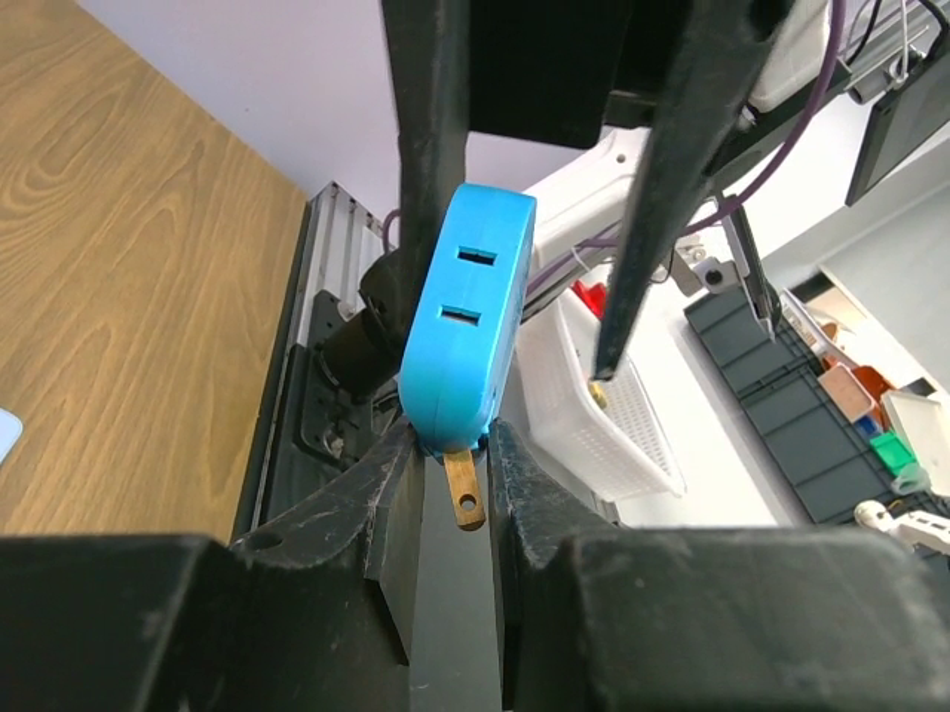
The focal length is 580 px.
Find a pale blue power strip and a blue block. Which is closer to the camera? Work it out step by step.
Pale blue power strip: pixel (11, 429), depth ≈ 25.9 cm
Blue block: pixel (456, 362), depth ≈ 10.6 cm
Compare the depths: 10.6 < 25.9
Closer: blue block
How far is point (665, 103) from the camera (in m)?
0.12
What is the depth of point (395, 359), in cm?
47.5
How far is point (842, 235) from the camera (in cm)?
260.9
